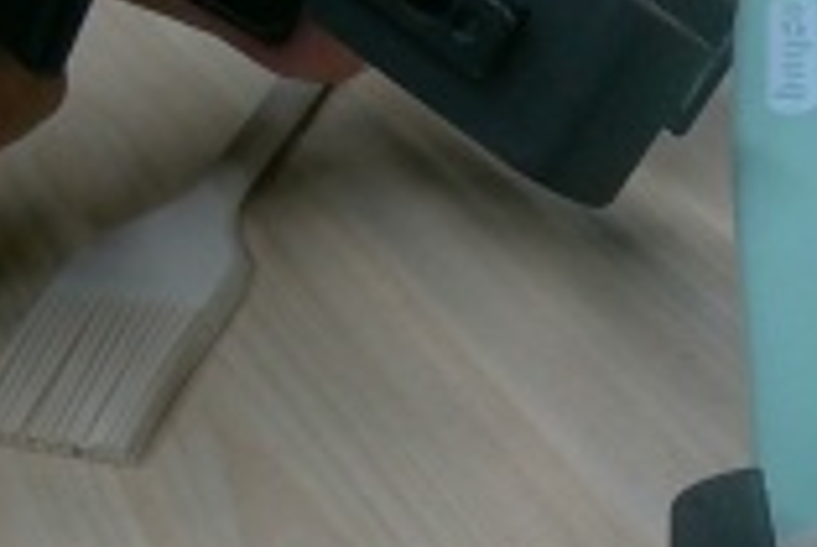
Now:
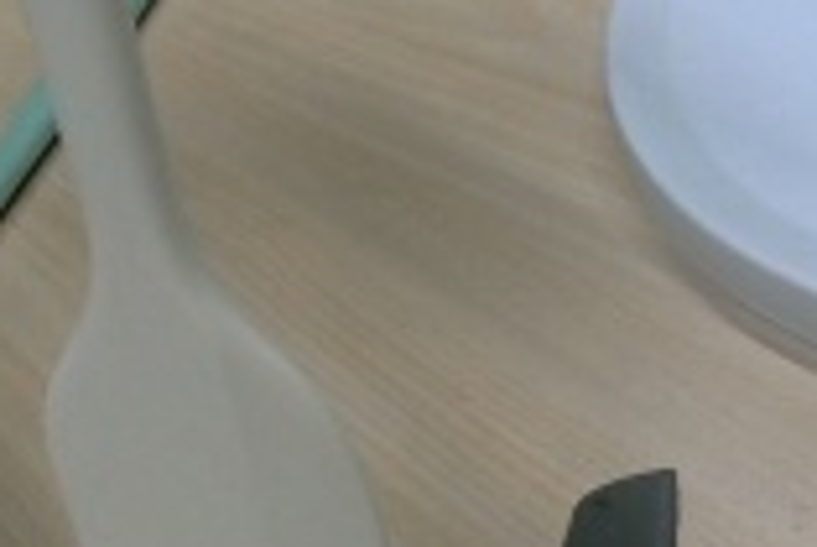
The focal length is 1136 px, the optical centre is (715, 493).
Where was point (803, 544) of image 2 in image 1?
out of view
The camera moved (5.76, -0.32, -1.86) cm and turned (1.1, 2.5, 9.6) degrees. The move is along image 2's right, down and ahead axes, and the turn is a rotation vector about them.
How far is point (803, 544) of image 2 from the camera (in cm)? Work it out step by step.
Match in image 1: out of view, so can't triangulate
Depth ~ 17.0 cm
